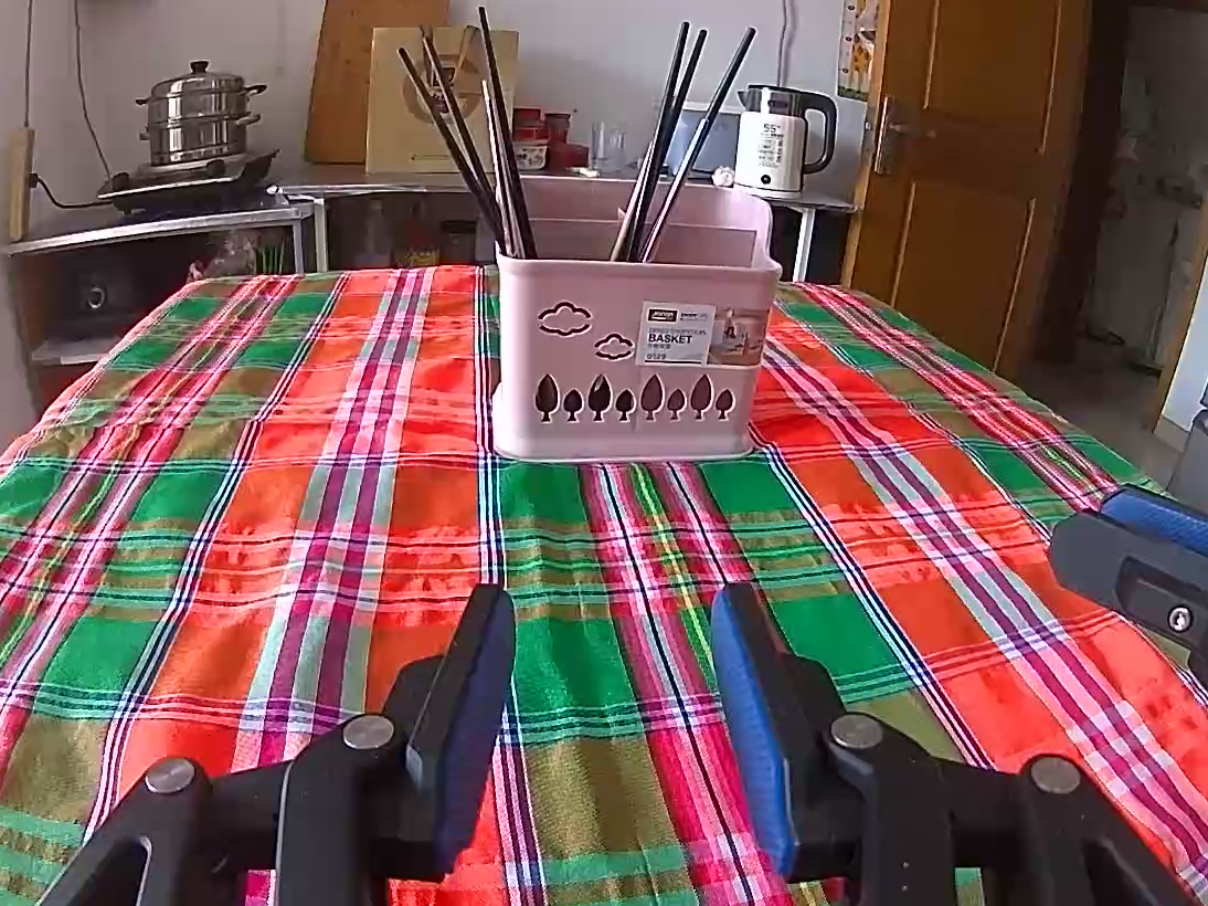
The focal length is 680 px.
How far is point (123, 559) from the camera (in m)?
0.245
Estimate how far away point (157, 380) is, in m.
0.401
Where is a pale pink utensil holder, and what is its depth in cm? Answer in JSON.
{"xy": [585, 388], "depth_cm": 35.4}
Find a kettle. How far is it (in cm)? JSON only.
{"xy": [776, 129], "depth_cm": 127.1}
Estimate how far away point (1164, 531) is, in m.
0.127
